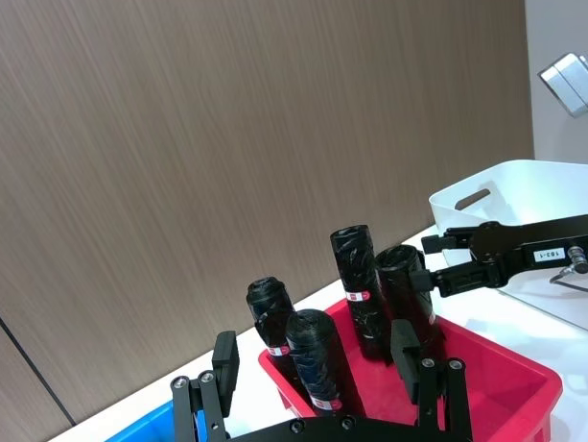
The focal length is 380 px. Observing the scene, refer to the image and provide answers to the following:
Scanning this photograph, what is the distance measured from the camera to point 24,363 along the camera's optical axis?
0.480 m

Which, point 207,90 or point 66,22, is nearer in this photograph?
point 66,22

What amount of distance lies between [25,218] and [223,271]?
260mm

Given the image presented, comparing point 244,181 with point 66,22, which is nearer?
point 66,22

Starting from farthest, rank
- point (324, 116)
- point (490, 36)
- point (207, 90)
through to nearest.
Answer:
point (490, 36)
point (324, 116)
point (207, 90)

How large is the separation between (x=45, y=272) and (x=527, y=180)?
720 millimetres

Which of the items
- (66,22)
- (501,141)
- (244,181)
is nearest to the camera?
(66,22)

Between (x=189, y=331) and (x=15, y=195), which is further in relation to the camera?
(x=189, y=331)

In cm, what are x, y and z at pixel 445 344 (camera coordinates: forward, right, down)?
(38.8, 15.6, 12.7)

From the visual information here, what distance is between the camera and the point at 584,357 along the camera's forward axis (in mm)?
388

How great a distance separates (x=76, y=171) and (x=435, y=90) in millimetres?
600

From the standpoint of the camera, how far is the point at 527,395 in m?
0.327

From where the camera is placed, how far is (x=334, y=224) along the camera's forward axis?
647mm

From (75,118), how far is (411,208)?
565 mm

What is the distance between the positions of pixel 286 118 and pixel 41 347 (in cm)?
45.1

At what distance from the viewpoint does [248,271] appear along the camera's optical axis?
1.947ft

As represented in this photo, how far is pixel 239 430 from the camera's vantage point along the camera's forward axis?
440mm

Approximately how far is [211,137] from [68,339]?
327mm

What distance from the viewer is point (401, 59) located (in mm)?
638

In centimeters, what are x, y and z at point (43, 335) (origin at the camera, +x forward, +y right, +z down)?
(48.4, -31.9, 14.6)

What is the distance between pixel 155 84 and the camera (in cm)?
48.2

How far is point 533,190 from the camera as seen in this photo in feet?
2.001

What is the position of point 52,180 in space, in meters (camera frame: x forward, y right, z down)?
(0.454, -0.291, -0.049)
